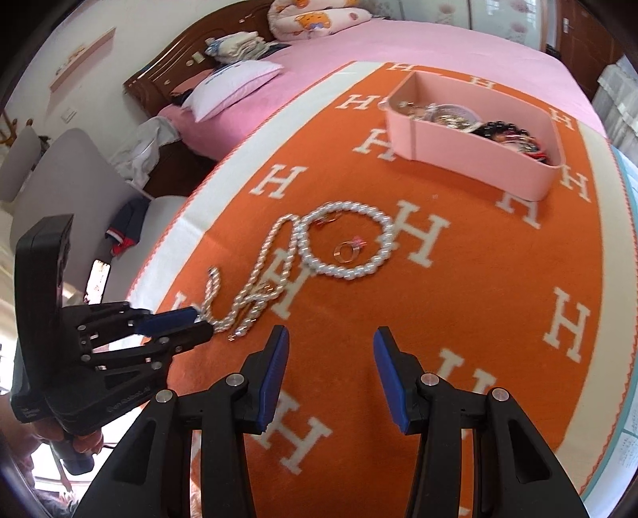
**Question:** Say the depth of the spot at <420, 131>. Reply in plain English.
**Answer:** Maybe 6.8 inches.

**Question:** Say the depth of the spot at <212, 209>. Reply in plain English.
**Answer:** Maybe 9.9 inches.

**Question:** Say the depth of the spot at <258, 178>. Reply in plain English.
**Answer:** Maybe 9.9 inches.

